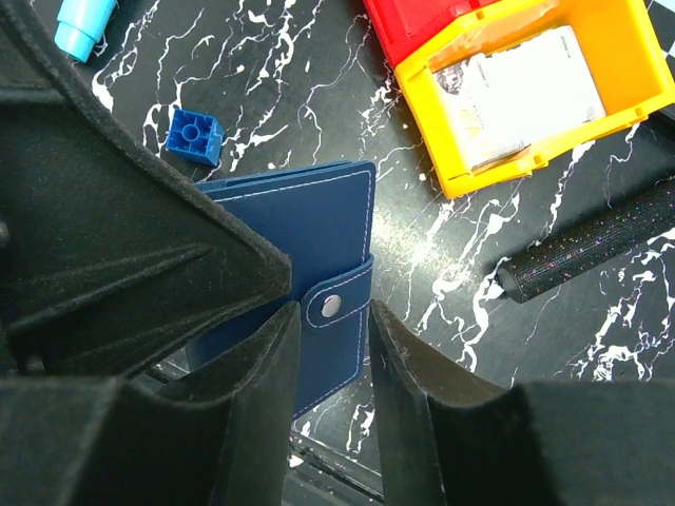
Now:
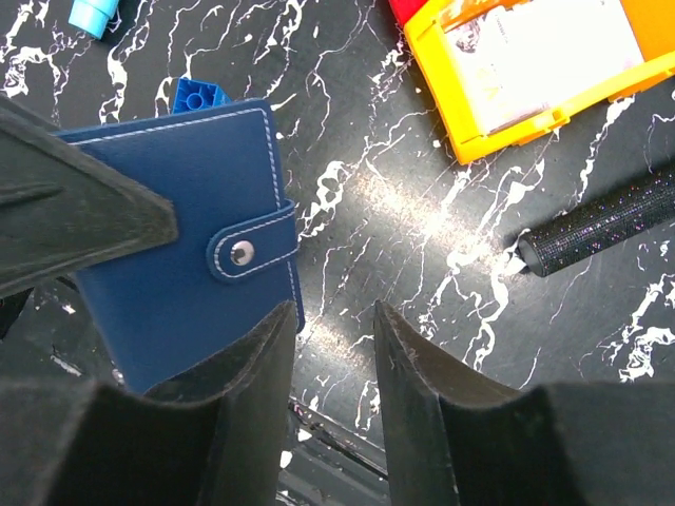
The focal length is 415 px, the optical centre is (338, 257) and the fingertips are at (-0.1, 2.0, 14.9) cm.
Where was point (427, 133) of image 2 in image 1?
[414, 167]
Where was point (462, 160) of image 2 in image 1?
[449, 195]
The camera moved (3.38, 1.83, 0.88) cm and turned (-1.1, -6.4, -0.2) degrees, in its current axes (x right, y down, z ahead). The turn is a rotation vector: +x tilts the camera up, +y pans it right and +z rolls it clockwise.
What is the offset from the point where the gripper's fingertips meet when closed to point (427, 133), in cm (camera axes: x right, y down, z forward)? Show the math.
Match in image 1: (414, 167)
Lens distortion: small
Without the rotation = (414, 167) rotated by (1.1, 6.4, 0.2) degrees = (464, 156)
Disparity in x = 464 - 427 = 37 px
Pixels from centre = 464 - 338 = 126 px
Depth = (focal length * move right - pixels from centre * move ahead) / disparity = (415 * 3.38 - 126 * 0.88) / 37 = (1402.7 - 110.88) / 37 = 1291.82 / 37 = 34.9 cm
Right of the camera = (x - centre x) * depth / focal length = (427 - 338) * 34.9 / 415 = 7.5 cm
Down from the camera = (y - centre y) * depth / focal length = (133 - 257) * 34.9 / 415 = -10.4 cm
From the fingertips = (right, down, depth) - fingertips = (7.5, -10.4, 34.9) - (-0.1, 2.0, 14.9) = (7.6, -12.4, 20.0) cm
Would closing now pinch that exact spot? no
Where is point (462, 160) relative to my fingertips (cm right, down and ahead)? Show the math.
Match in image 1: (449, 195)
Lens distortion: small
Without the rotation = (449, 195) rotated by (1.1, 6.4, 0.2) degrees = (501, 185)
Disparity in x = 501 - 462 = 39 px
Pixels from centre = 501 - 338 = 163 px
Depth = (focal length * move right - pixels from centre * move ahead) / disparity = (415 * 3.38 - 163 * 0.88) / 39 = (1402.7 - 143.44) / 39 = 1259.26 / 39 = 32.3 cm
Right of the camera = (x - centre x) * depth / focal length = (462 - 338) * 32.3 / 415 = 9.7 cm
Down from the camera = (y - centre y) * depth / focal length = (160 - 257) * 32.3 / 415 = -7.5 cm
From the fingertips = (right, down, depth) - fingertips = (9.7, -7.5, 32.3) - (-0.1, 2.0, 14.9) = (9.8, -9.5, 17.4) cm
Would closing now pinch that exact spot? no
